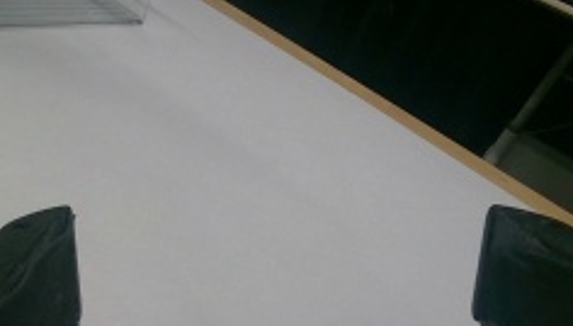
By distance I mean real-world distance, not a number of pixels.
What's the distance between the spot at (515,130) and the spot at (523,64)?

Somewhere around 0.19 m.

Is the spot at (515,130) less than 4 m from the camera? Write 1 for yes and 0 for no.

1

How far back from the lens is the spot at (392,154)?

Depth: 0.41 m.

